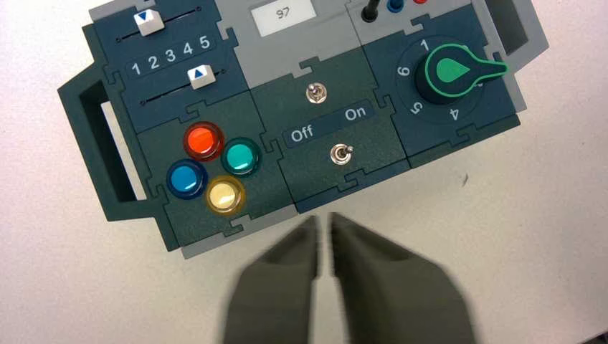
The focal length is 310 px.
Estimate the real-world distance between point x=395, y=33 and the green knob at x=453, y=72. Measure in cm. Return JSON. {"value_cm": 5.5}
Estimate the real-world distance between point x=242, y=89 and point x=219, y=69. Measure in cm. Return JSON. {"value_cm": 2.3}
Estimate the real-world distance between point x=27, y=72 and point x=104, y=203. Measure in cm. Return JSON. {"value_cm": 21.7}
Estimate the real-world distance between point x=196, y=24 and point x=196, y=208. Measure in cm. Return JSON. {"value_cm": 13.9}
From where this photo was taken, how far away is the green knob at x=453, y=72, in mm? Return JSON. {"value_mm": 233}
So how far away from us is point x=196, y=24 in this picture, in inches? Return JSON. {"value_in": 9.1}
